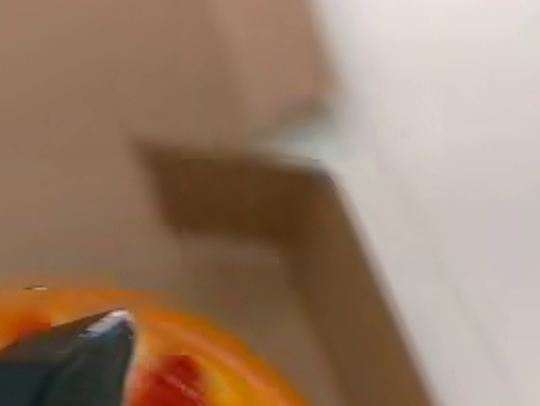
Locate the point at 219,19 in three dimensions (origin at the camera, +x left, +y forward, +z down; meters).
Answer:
(0.023, 0.371, -0.083)

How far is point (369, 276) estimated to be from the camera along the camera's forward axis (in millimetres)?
248

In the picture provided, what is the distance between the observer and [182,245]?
0.288m

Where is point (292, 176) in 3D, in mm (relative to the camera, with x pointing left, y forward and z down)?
(-8, 273, -8)

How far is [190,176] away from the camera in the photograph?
0.902 feet

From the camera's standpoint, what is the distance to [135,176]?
0.304m

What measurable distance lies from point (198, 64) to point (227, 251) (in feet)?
0.322

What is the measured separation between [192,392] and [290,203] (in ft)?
0.258

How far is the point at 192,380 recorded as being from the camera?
234 millimetres

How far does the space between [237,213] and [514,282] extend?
0.117 metres

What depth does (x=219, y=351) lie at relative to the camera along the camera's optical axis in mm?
244

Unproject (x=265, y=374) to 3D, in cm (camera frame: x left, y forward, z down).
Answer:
(0.1, 24.3, 5.3)

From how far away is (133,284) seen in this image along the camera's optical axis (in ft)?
0.899

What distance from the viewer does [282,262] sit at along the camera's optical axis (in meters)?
0.286

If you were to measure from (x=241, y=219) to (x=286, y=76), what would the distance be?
0.092 meters

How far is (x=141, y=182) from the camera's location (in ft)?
0.991
